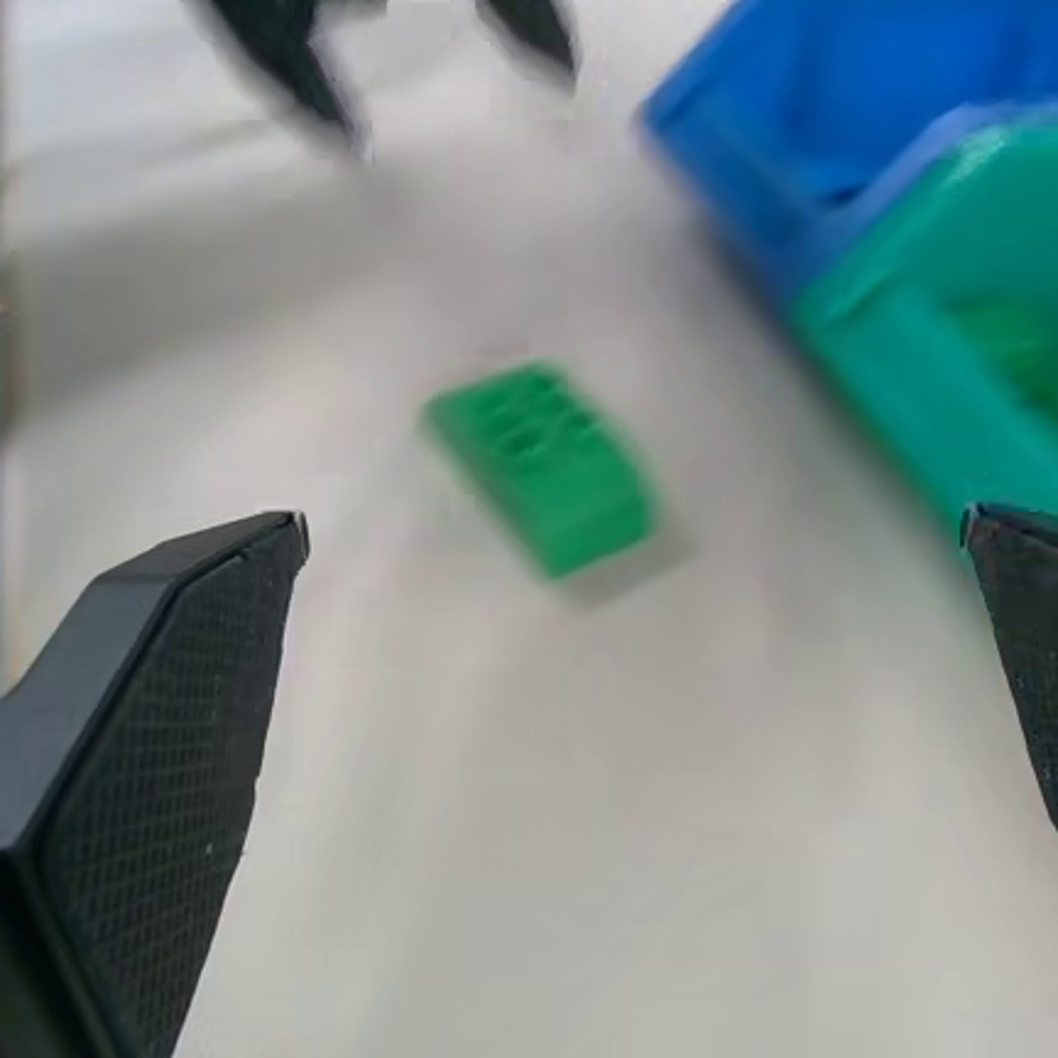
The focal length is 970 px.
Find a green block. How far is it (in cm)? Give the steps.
Position in the image: (540, 449)
Endpoints: (484, 381), (617, 550)
Apparent size = sqrt((617 - 484)^2 + (550 - 381)^2) = 215 px
Physical size: about 5.6 cm
Distance from the camera = focal length * physical size / apparent size = 970 * 5.6 / 215 = 25.3 cm
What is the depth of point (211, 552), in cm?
8.2
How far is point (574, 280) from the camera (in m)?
0.324
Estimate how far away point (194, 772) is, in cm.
7.3
